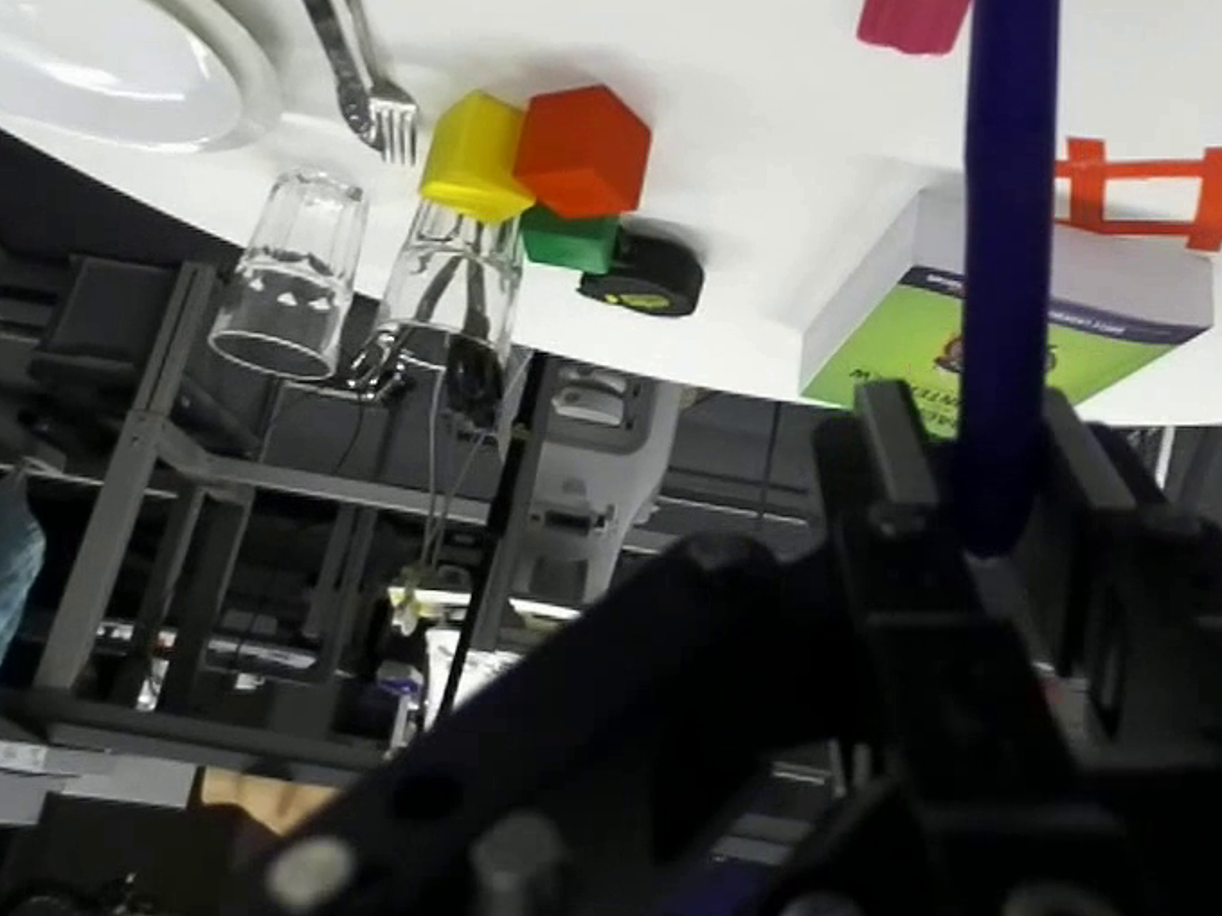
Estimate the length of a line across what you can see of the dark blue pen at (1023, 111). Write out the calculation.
Actual size ~ 1.0 cm
Edge pixels: (967, 110), (1057, 113)
Size in pixels = sqrt((1057 - 967)**2 + (113 - 110)**2) = 90 px
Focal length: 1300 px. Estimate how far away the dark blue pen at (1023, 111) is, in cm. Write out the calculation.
Distance from the camera = focal length * actual size / size in pixels = 1300 * 1.0 / 90 = 14.4 cm
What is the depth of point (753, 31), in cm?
60.6
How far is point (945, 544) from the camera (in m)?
0.124
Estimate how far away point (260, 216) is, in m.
0.830
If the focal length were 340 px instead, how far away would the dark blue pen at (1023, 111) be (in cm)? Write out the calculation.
Distance from the camera = focal length * actual size / size in pixels = 340 * 1.0 / 90 = 3.8 cm
